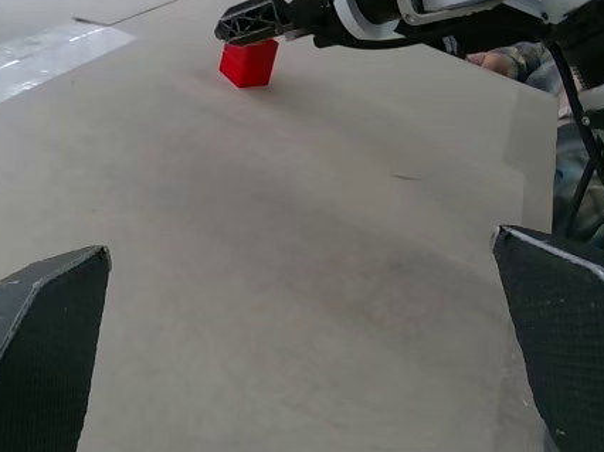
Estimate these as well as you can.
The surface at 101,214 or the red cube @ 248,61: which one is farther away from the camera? The red cube @ 248,61
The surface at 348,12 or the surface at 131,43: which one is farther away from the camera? The surface at 131,43
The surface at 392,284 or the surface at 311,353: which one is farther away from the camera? The surface at 392,284
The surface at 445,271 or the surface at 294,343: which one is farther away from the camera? The surface at 445,271
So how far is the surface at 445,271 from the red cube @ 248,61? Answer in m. 0.218 m
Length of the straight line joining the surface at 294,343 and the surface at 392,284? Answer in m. 0.076 m
